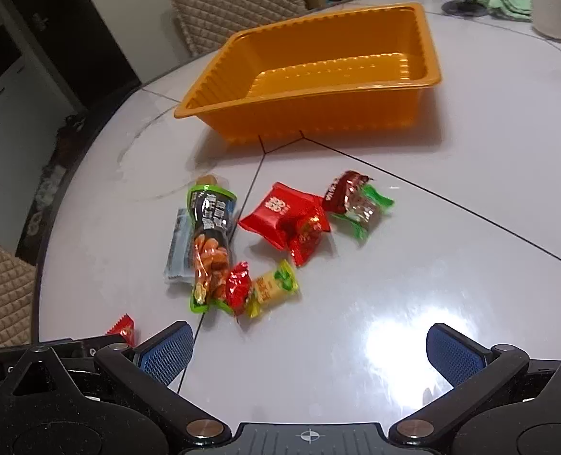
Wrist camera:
When pixel [205, 379] and pixel [507, 12] are compared by camera distance, the farther is pixel [507, 12].
The distance between the lens and pixel [270, 73] is 0.494 metres.
Looking through the camera, pixel [145, 386] is about 0.071 metres away.
Between pixel [265, 151] and pixel [270, 53], the more distant from the lens is pixel [270, 53].
